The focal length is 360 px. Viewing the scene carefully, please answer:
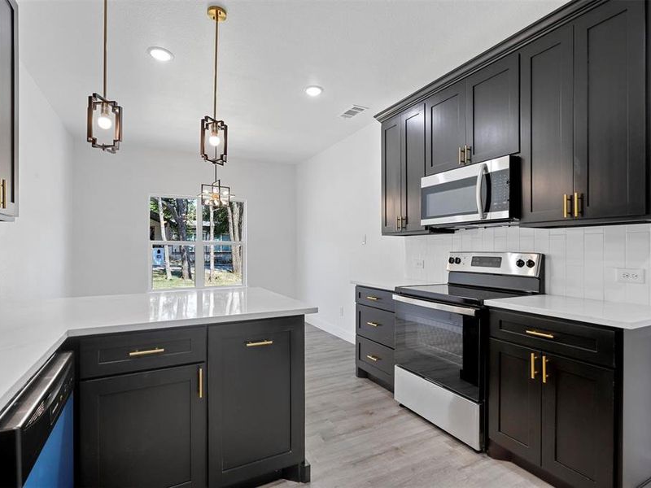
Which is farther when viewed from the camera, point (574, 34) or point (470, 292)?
point (470, 292)

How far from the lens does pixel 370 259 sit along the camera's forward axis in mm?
4455

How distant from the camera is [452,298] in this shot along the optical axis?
2444mm

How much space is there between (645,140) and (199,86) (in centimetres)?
317

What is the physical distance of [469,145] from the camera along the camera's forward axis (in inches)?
106

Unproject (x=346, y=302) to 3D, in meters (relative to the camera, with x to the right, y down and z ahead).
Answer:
(0.28, 0.80, 4.92)

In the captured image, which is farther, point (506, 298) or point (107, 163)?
point (107, 163)

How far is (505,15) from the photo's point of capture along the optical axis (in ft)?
7.51

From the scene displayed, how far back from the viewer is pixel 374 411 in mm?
2852

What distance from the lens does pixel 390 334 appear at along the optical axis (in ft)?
10.3

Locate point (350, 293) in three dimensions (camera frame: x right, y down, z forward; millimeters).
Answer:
(328, 661, 4844)

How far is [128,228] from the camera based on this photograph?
5219mm

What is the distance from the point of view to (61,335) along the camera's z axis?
1.42 m

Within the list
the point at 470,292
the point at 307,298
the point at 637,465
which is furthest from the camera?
the point at 307,298

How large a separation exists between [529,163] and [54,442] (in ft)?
9.02

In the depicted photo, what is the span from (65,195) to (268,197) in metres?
2.91

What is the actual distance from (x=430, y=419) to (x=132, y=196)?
489cm

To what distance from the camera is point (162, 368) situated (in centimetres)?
164

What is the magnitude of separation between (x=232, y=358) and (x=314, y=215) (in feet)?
13.9

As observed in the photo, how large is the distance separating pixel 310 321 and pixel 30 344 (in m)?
4.72

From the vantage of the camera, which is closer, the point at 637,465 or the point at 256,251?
the point at 637,465

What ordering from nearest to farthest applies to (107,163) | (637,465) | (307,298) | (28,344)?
(28,344), (637,465), (107,163), (307,298)

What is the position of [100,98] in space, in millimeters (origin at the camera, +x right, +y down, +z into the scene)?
(-1092, -704, 1716)
